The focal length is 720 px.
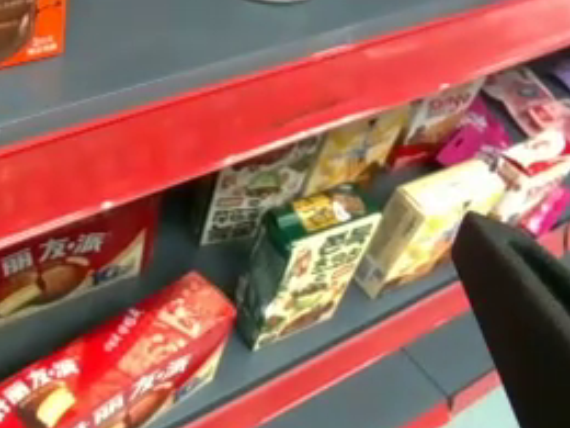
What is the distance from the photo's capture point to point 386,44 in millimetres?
399

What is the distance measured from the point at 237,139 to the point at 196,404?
405 millimetres

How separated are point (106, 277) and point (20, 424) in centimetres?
25.1

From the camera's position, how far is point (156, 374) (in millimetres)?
598

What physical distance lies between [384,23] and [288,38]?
2.46 inches

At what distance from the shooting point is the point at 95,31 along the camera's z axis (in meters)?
0.334

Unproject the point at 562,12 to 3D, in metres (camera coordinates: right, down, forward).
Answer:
(0.166, -0.124, 0.494)

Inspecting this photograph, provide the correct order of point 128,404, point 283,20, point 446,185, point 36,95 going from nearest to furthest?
point 36,95 → point 283,20 → point 128,404 → point 446,185

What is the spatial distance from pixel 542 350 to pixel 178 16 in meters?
0.292

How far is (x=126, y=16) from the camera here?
0.348 meters

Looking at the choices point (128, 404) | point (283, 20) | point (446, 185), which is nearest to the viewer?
point (283, 20)

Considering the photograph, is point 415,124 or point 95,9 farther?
point 415,124

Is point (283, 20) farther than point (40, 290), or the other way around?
point (40, 290)

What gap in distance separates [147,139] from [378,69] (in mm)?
144

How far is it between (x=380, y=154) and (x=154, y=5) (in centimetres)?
58.4

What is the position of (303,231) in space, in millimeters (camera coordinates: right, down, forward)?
(14, 17, 682)

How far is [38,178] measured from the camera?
28.7 cm

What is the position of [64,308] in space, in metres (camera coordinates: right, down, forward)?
(-0.232, 0.099, 0.723)

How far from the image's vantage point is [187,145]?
33.4 cm

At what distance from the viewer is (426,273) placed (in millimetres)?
892

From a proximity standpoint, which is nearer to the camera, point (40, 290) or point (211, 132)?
point (211, 132)

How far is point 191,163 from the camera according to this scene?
1.112 ft

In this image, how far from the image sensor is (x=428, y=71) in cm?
42.9
